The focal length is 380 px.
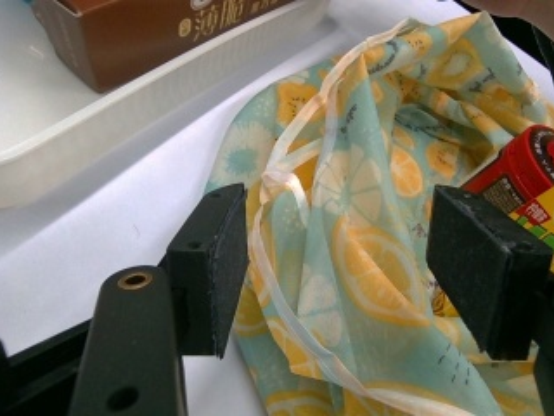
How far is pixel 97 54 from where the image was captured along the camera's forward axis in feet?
0.609

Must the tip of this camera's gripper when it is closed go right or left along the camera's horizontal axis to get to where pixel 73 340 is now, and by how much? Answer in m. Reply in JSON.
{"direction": "left", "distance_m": 0.053}

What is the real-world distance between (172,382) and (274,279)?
0.080 metres

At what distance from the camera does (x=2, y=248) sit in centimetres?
15.7

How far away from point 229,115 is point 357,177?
116 mm

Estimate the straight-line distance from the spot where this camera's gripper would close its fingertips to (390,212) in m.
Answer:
0.037

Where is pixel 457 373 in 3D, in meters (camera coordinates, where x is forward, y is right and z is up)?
(0.113, 0.056, -0.051)

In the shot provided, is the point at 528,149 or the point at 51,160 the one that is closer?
the point at 51,160

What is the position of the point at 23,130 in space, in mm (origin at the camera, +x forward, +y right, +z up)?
(184, -119, 36)

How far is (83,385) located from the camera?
50mm

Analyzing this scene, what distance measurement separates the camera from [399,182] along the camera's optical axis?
10.08 inches

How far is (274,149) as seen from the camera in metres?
0.187

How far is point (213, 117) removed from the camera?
0.231 meters

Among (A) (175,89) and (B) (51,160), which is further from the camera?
(A) (175,89)

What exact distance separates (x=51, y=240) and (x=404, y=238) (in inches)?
5.71

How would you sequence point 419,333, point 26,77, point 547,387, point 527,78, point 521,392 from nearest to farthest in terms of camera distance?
point 547,387 < point 419,333 < point 521,392 < point 26,77 < point 527,78

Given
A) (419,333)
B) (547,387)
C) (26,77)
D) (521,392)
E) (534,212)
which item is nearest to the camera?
(547,387)

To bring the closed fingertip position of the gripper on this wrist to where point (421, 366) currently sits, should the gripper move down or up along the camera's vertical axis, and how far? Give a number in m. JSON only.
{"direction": "down", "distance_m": 0.047}

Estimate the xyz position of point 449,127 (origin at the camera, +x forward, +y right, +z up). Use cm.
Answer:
(28.8, 13.6, 6.4)

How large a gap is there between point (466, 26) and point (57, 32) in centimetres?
22.5

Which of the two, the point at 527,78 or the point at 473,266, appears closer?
the point at 473,266

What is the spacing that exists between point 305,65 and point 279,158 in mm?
138

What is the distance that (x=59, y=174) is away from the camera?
0.171m

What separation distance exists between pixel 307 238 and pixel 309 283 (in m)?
0.018

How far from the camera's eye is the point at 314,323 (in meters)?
0.121

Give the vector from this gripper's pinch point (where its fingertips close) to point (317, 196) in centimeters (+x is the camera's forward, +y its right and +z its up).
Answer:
(3.9, -0.1, 0.6)

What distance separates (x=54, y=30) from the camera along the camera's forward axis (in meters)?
0.193
